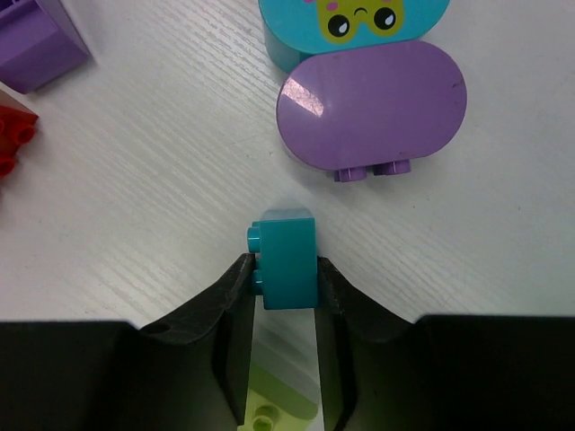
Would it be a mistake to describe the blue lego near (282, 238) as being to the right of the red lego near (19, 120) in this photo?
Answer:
No
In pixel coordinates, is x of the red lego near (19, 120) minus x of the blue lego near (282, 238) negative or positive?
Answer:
Negative
